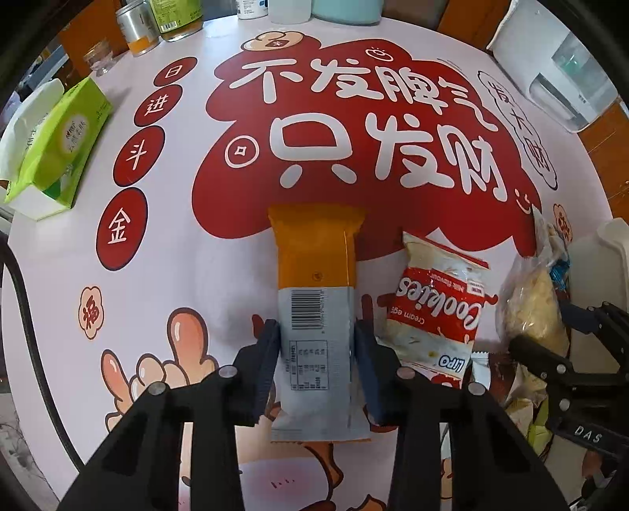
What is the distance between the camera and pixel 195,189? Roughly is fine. Approx. 14 cm
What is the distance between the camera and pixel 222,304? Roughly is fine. Approx. 13 cm
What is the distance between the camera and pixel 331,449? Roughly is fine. Approx. 11 cm
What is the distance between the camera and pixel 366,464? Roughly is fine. Approx. 11 cm
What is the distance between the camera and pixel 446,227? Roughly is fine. Approx. 15 cm
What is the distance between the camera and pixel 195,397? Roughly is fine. Approx. 7 cm
